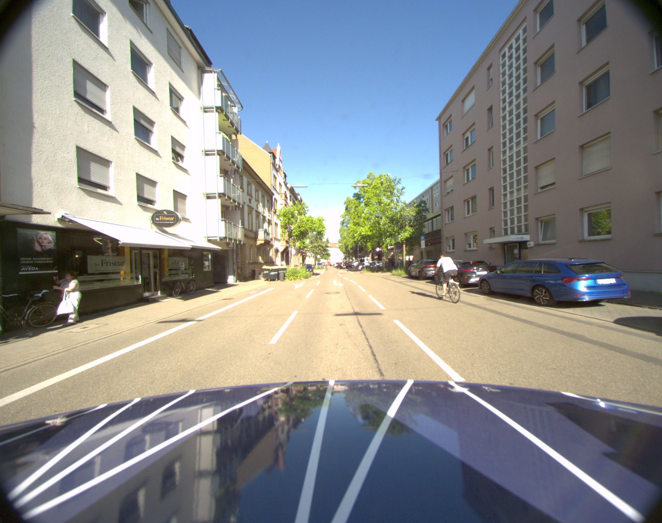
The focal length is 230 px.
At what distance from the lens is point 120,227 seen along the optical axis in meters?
9.02

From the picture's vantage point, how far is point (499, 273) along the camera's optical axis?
919 cm

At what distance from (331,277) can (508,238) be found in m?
15.0

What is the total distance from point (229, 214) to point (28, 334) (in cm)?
1311

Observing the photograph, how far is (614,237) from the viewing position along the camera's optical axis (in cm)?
900

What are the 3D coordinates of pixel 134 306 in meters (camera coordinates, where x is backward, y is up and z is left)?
(-9.56, -1.72, 8.13)

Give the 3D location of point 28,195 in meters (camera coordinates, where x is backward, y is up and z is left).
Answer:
(-6.32, 1.86, 8.26)

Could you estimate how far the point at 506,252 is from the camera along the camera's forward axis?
14946mm

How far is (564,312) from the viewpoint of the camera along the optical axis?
705 cm

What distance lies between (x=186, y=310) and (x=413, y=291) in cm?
1081

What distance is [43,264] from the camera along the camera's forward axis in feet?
21.5

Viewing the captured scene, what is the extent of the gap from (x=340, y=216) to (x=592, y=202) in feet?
207

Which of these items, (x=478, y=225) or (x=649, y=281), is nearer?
(x=649, y=281)

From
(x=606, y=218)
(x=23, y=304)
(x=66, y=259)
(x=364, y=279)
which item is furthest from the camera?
(x=364, y=279)

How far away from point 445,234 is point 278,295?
59.5ft

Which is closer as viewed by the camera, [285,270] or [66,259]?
[66,259]

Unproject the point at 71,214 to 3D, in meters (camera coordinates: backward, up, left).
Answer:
(-7.35, 1.56, 8.24)

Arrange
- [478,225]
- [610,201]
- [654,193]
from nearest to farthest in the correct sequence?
[654,193]
[610,201]
[478,225]

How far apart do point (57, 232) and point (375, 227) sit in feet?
101

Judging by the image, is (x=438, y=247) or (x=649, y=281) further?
(x=438, y=247)

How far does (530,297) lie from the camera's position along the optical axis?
775 cm

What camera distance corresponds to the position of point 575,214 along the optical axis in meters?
10.4

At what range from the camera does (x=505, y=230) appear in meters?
15.1
